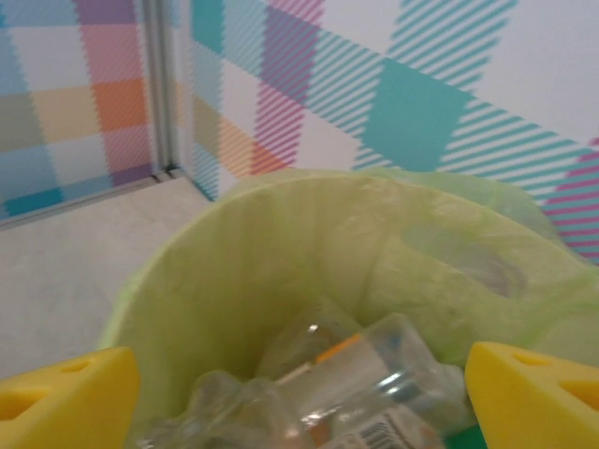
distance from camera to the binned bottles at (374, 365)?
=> about 6.8 inches
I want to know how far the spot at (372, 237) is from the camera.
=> about 10.9 inches
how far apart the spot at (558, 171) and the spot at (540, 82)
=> about 2.5 inches
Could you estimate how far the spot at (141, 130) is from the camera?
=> about 27.6 inches
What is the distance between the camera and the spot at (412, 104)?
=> about 12.9 inches
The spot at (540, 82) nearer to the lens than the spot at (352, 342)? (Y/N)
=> N
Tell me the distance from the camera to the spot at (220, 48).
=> about 20.2 inches
